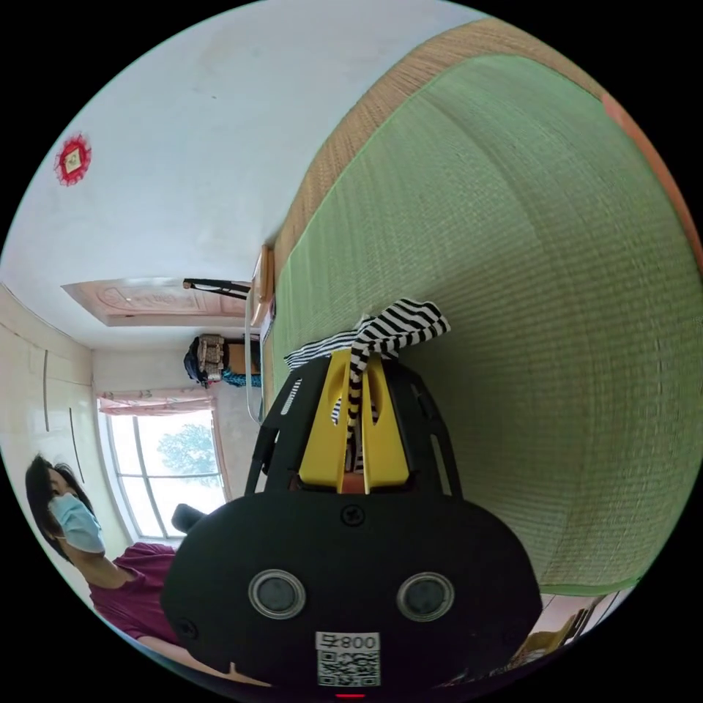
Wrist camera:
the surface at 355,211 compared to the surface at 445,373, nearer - The surface at 445,373.
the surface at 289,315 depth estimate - 84 cm.
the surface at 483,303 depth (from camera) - 20 cm.
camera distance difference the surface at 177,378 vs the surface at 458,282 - 257 cm.
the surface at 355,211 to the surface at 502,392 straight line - 48 cm.
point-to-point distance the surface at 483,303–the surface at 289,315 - 78 cm.
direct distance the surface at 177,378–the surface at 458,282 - 414 cm.
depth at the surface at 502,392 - 19 cm.
